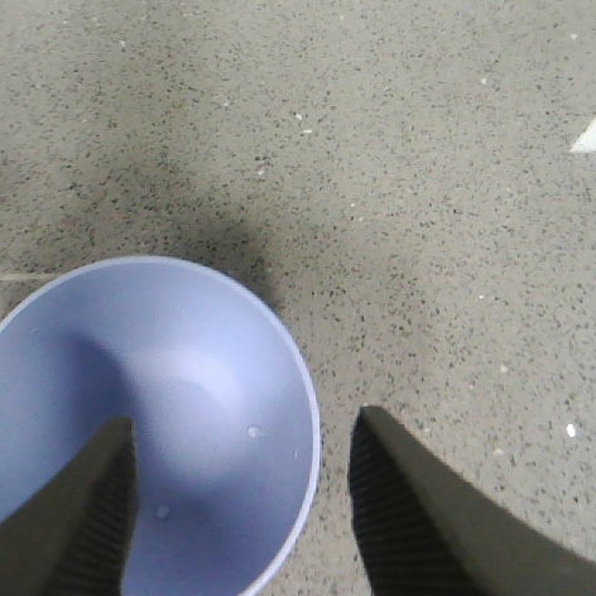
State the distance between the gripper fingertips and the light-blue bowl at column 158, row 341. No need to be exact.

~183 millimetres

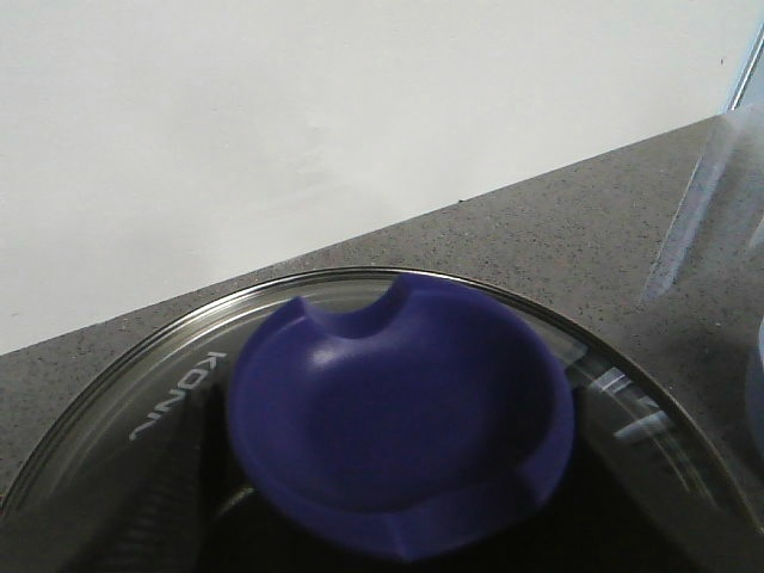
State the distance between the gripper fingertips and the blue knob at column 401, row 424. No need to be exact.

~6 millimetres

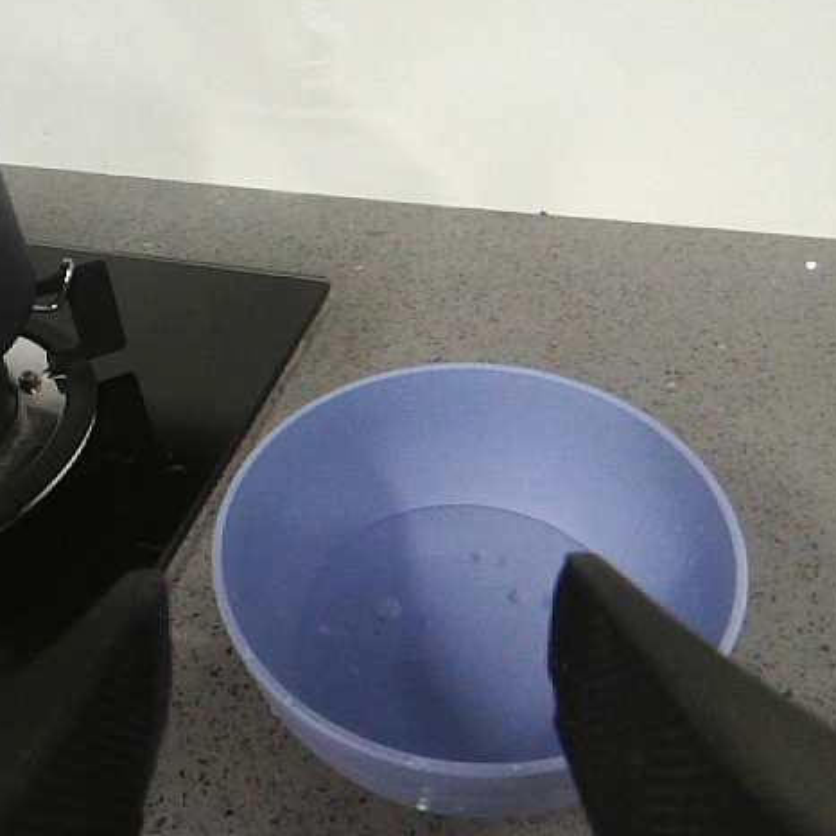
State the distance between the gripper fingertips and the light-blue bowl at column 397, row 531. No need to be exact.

~204 millimetres

